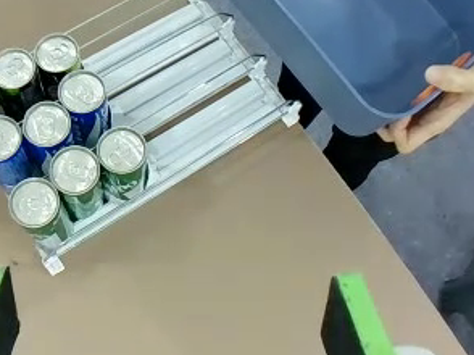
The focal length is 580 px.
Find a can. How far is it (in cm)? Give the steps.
Position in the image: (81, 92)
Endpoints: (71, 115), (107, 100)
Size in pixels = sqrt((107 - 71)^2 + (115 - 100)^2) = 39 px
Real size ≈ 4.1 cm
Depth = focal length * real size / size in pixels = 580 * 4.1 / 39 = 61.0 cm
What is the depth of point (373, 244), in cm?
70.4
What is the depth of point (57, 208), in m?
0.567
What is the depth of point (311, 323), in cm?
66.5
